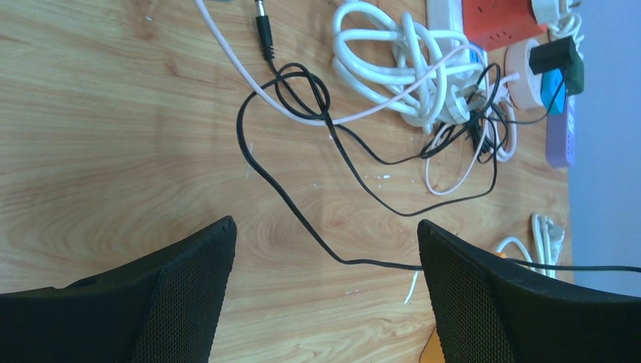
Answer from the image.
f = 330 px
With respect to the fingers, the orange socket strip is located on the right.
Aligning the TCP with the black plug near (x=263, y=26) requires a shift to the left.
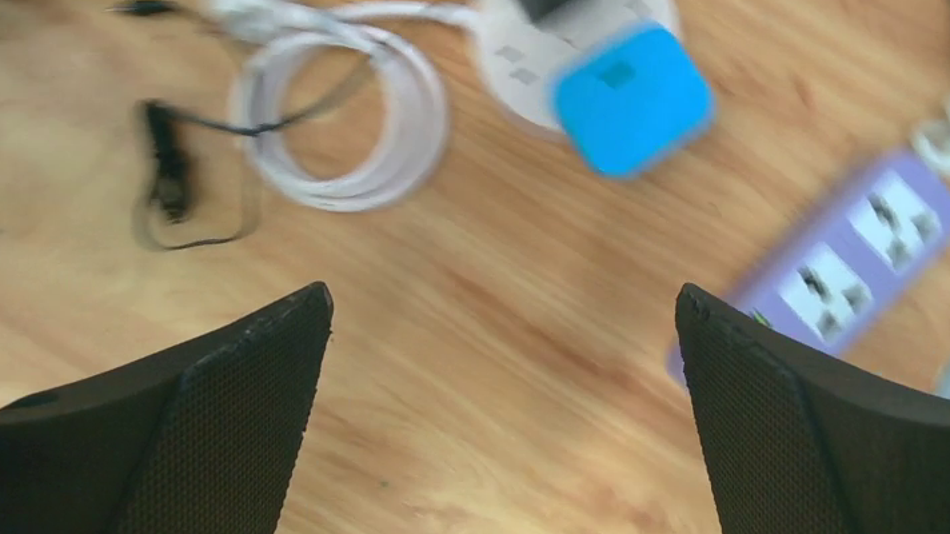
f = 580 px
With respect to the fingers, the purple power strip is located on the right.
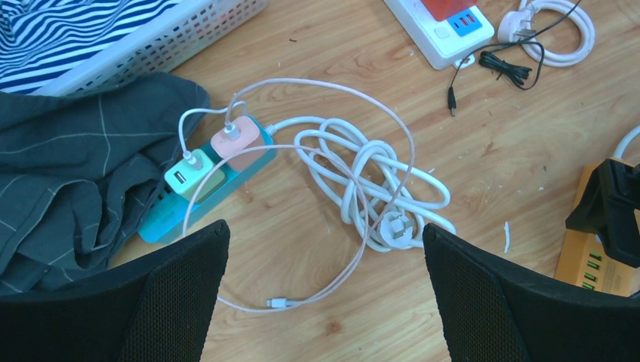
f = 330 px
With respect to the fingers, the plug near (x=396, y=224) is located on the right.
